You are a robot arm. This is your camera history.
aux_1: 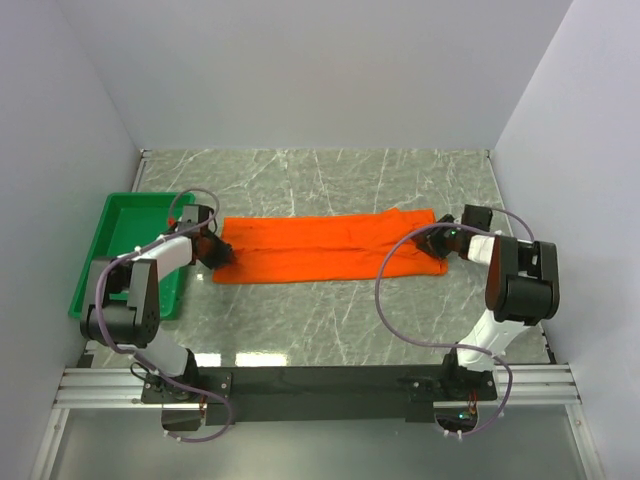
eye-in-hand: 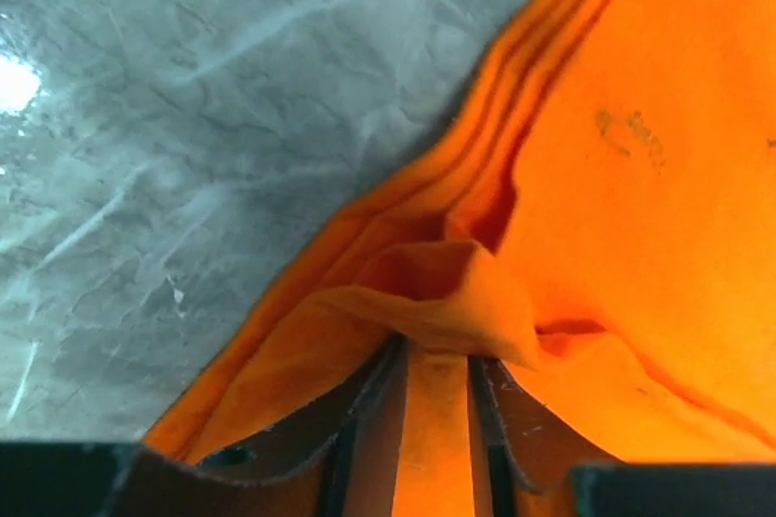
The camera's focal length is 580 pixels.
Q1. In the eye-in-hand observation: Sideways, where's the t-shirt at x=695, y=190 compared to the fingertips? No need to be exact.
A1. Around 3 inches to the right.

